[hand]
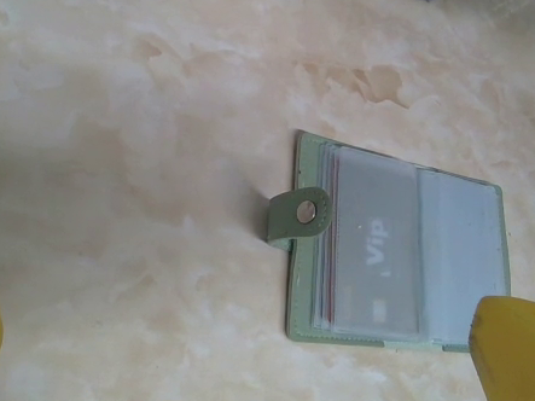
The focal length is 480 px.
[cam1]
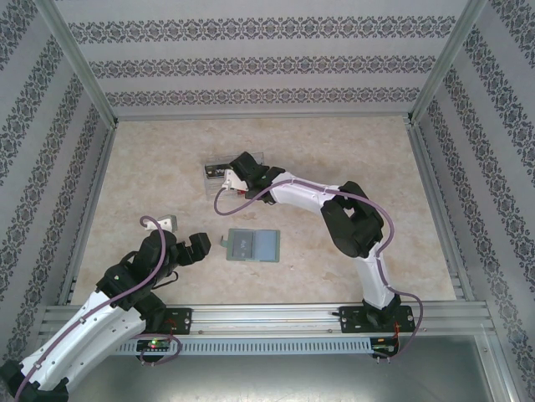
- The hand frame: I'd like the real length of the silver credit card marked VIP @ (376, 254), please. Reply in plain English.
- 9.5 centimetres.
